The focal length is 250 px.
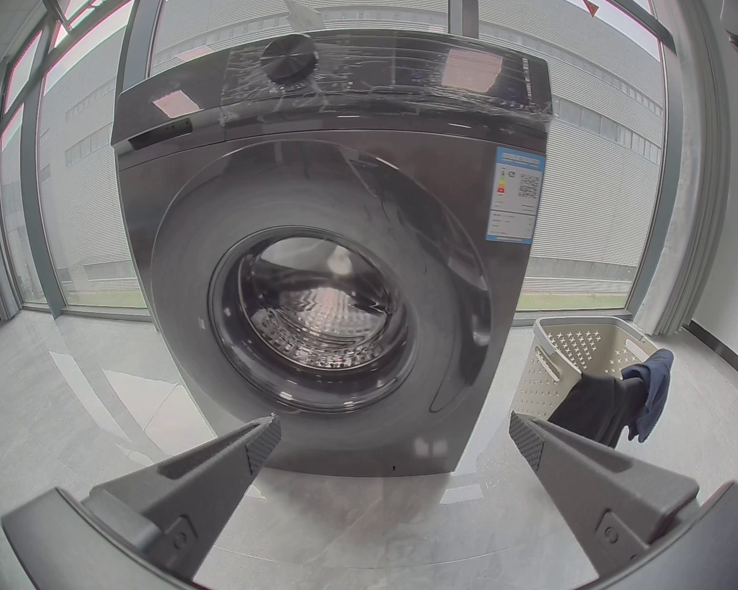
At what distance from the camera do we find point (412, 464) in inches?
19.70

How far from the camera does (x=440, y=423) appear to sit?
42.5 cm

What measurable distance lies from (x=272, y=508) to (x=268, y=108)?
762 millimetres

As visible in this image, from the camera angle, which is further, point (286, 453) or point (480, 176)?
point (286, 453)

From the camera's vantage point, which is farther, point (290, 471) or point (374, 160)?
point (290, 471)

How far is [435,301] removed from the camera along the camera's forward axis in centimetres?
30.9

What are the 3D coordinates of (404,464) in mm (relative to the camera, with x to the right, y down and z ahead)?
(77, 397, 500)

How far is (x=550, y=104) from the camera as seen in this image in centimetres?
18.7

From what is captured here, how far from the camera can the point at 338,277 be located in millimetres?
319

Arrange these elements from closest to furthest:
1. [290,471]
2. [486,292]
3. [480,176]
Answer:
[480,176]
[486,292]
[290,471]

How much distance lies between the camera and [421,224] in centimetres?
25.2

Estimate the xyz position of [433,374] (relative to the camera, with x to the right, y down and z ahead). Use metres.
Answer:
(0.100, 0.126, 0.369)

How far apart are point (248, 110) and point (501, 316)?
407mm

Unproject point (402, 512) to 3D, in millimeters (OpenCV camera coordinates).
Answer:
(68, 514, 458)

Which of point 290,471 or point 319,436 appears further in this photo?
point 290,471

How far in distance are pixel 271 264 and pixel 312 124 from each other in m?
0.181

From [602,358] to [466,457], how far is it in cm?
56.6

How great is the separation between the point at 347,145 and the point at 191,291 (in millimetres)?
280

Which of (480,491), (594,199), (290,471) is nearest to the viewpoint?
(480,491)

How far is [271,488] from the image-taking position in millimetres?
508

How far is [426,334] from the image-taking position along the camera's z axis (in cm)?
33.8

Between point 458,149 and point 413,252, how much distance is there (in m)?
0.125

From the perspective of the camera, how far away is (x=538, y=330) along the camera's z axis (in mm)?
533
